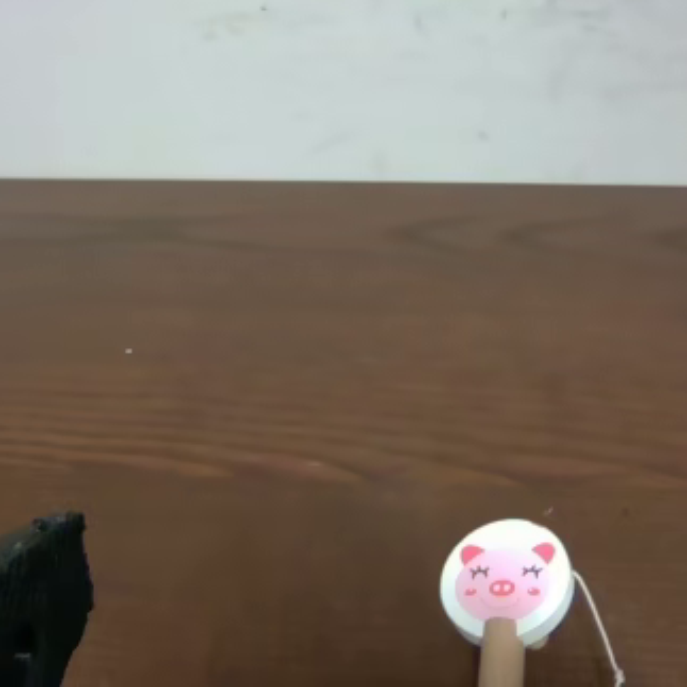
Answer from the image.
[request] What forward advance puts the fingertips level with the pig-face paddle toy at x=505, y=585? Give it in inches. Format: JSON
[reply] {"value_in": 4}
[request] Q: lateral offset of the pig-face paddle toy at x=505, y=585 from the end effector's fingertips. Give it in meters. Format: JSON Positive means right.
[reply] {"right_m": 0.04}
